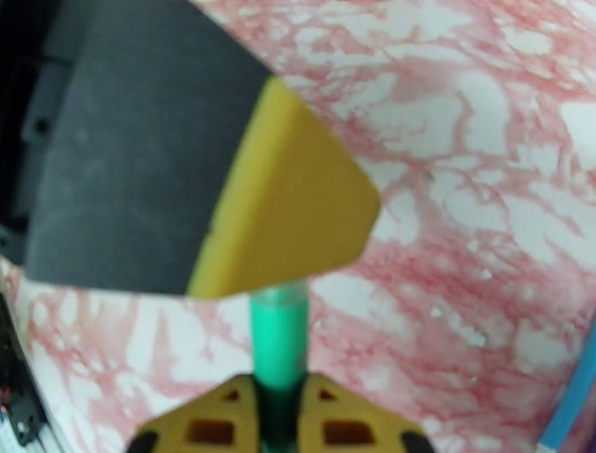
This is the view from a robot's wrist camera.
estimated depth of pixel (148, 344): 244 mm
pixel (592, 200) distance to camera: 179 mm
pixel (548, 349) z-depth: 160 mm
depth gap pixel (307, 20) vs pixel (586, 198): 151 mm
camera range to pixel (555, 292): 171 mm
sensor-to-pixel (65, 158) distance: 46 mm
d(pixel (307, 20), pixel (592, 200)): 309 mm
